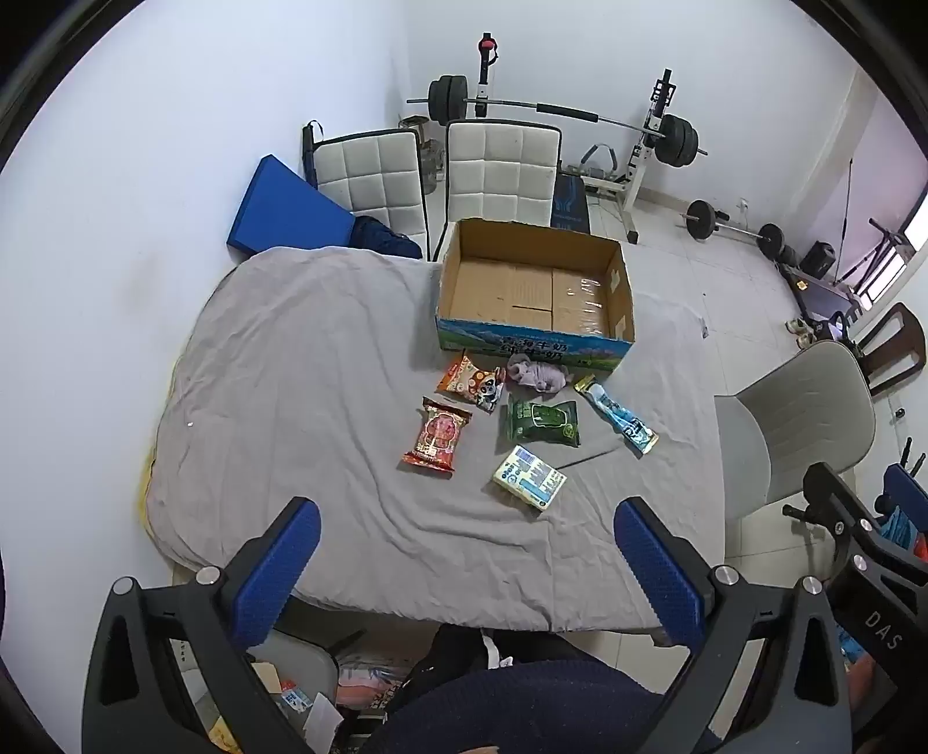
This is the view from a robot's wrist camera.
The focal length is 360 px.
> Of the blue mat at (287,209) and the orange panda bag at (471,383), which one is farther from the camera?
the blue mat
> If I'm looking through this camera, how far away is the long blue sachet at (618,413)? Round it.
56 cm
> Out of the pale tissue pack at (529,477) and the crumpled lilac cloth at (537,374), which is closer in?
the pale tissue pack
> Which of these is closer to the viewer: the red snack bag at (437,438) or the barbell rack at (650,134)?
the red snack bag
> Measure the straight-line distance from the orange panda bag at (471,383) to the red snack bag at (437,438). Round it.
10 cm
